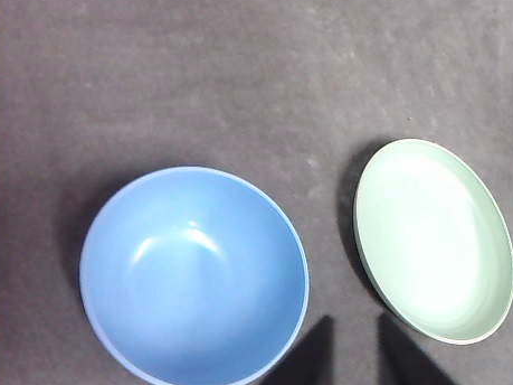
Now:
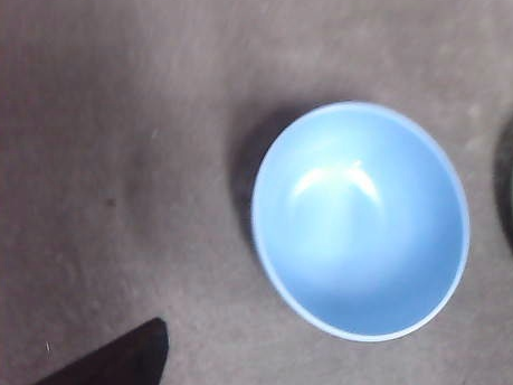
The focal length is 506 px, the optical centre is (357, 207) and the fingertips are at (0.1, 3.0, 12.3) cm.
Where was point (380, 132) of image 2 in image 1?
[213, 191]
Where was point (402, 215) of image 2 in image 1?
[247, 267]
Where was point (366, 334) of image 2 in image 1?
[217, 384]
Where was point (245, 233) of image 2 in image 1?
[82, 311]
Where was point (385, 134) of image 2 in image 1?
[218, 193]
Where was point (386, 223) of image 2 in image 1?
[230, 277]
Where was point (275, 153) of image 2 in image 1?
[100, 226]
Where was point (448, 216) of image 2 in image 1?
[289, 263]
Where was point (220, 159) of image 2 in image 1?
[51, 239]
